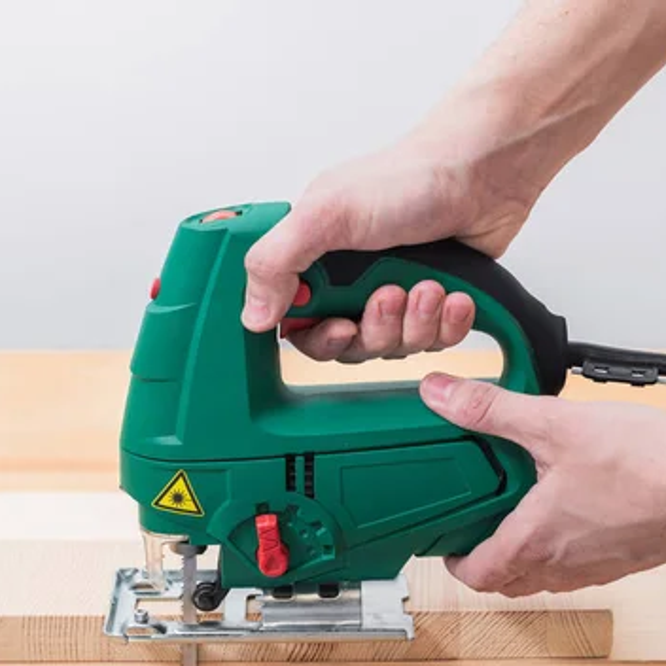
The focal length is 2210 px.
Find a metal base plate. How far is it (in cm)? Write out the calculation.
Location: (263, 613)
Opposite edges: (108, 613), (411, 617)
Span in the image = √((411 − 108)² + (617 − 613)²) = 303 px
True span ≈ 14.1 cm
Depth = focal length × true span / span in the image = 2210 × 14.1 / 303 = 102.8 cm
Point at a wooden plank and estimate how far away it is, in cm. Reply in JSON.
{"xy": [80, 593], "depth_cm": 106.1}
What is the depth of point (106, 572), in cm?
108.0
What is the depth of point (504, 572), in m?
1.01
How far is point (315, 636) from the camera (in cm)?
102.4
